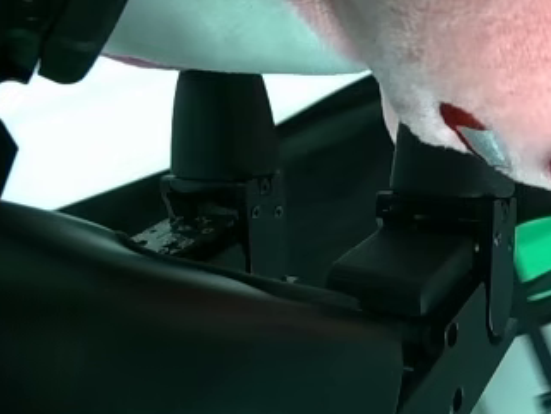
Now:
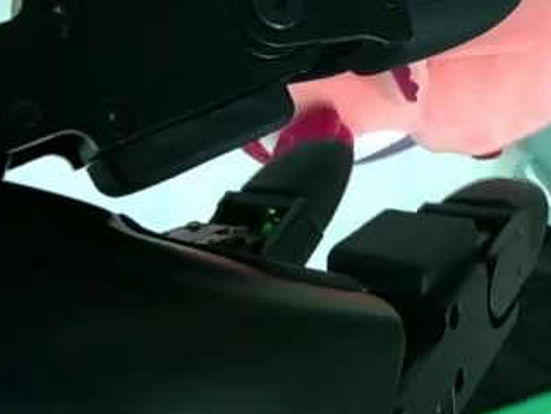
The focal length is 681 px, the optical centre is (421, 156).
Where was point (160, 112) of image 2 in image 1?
on the gripper
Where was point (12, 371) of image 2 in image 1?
on the gripper
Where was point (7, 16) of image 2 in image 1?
out of view
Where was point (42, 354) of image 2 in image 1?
on the gripper
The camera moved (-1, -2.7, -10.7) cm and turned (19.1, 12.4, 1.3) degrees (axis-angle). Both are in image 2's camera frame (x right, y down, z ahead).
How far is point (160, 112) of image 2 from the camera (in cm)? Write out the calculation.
Match in image 1: it moves with the camera, so can't triangulate
Estimated depth ~ 8.1 cm
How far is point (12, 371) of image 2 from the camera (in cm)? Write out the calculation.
Match in image 1: it moves with the camera, so can't triangulate
Estimated depth ~ 5.4 cm
